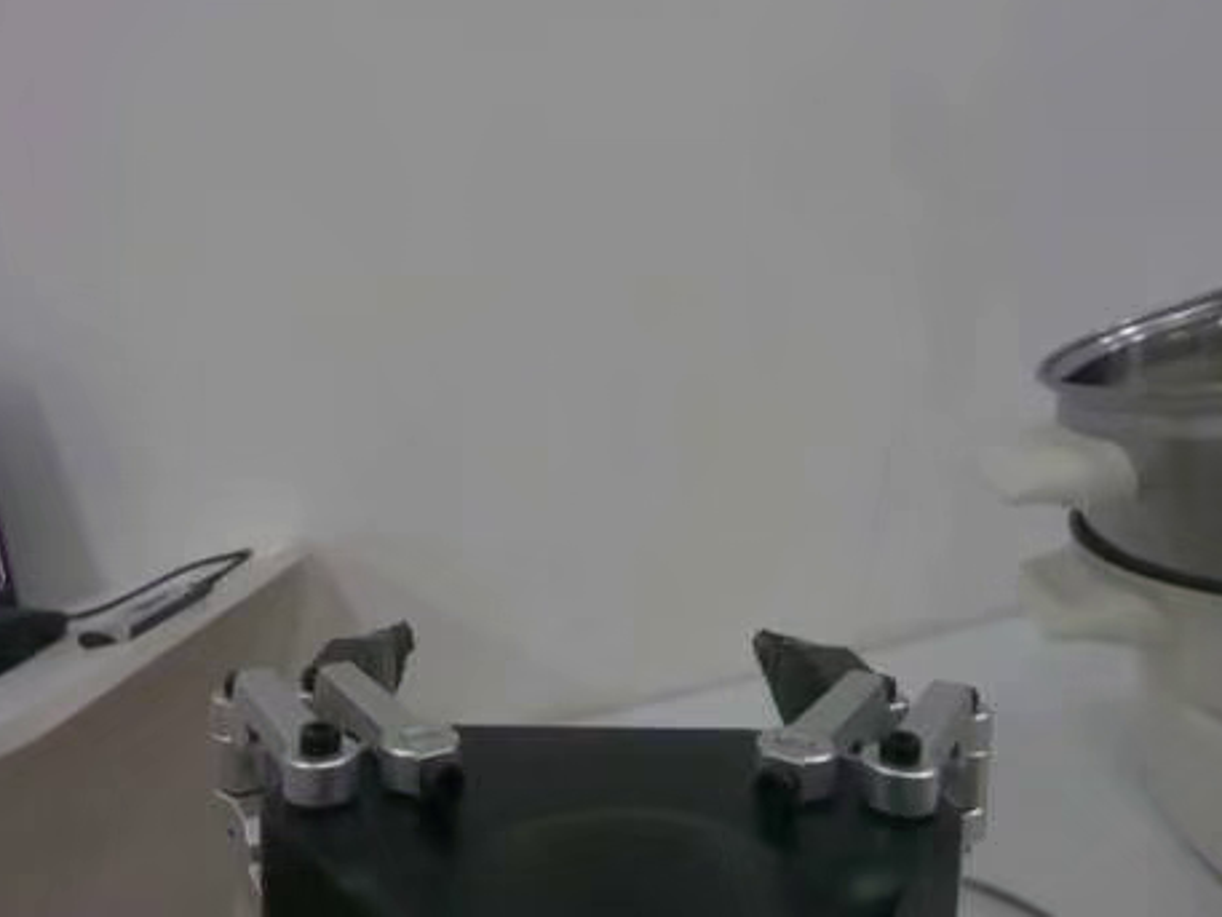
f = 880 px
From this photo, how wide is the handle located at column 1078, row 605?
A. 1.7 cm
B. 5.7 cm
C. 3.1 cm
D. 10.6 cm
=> C
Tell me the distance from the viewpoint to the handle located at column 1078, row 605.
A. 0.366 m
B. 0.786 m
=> A
